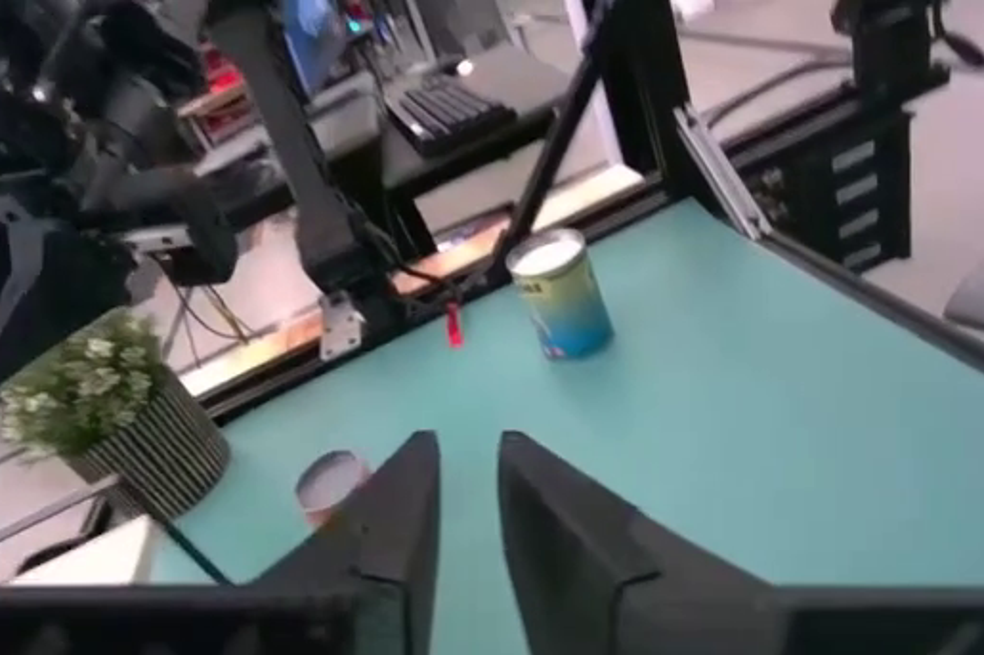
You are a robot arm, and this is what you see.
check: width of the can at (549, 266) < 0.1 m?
Yes
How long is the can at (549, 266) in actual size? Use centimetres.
11.3 cm.
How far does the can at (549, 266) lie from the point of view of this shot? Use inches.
About 20.2 in from the camera.
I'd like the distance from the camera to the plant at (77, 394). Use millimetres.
That's 547 mm.
